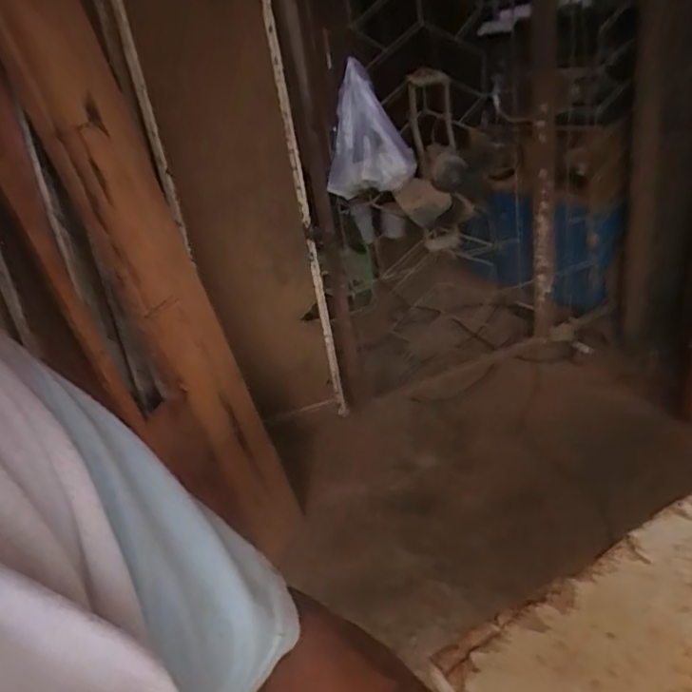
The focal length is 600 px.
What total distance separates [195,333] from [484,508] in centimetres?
105.4

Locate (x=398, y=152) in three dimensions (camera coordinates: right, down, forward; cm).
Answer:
(15.4, -56.3, 175.1)

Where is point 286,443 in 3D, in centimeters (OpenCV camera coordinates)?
(-20.9, 34.2, 211.1)

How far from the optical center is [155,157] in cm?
162.3

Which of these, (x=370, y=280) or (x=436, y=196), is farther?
(x=370, y=280)

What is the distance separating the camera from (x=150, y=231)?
1444mm

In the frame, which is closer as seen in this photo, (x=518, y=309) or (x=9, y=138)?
(x=9, y=138)

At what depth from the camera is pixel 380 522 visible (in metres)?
1.93

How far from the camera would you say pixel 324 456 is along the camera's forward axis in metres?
2.09

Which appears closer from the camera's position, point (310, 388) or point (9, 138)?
point (9, 138)

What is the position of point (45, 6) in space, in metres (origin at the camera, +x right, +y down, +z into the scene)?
(-0.590, -0.667, 1.180)

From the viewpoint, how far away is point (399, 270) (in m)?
2.17

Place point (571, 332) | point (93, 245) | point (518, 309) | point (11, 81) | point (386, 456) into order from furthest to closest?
point (518, 309) → point (571, 332) → point (386, 456) → point (93, 245) → point (11, 81)

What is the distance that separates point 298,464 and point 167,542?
6.039ft

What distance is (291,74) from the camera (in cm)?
171.3

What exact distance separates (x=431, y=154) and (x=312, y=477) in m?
1.14

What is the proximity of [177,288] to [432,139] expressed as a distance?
0.93 metres

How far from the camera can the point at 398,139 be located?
180.5cm

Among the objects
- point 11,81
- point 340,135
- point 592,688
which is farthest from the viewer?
point 340,135

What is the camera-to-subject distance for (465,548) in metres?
1.82

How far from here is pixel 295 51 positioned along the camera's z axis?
1.68 meters

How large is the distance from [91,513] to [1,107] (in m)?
1.23

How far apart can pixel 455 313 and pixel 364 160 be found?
1.12m
